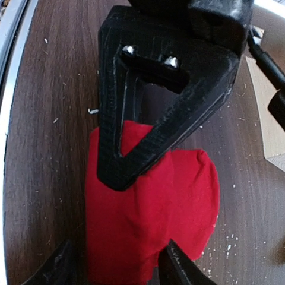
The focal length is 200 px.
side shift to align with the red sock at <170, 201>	Right: 2.4 cm.
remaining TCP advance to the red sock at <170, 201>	0.7 cm.
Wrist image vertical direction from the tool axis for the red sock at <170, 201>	Up.
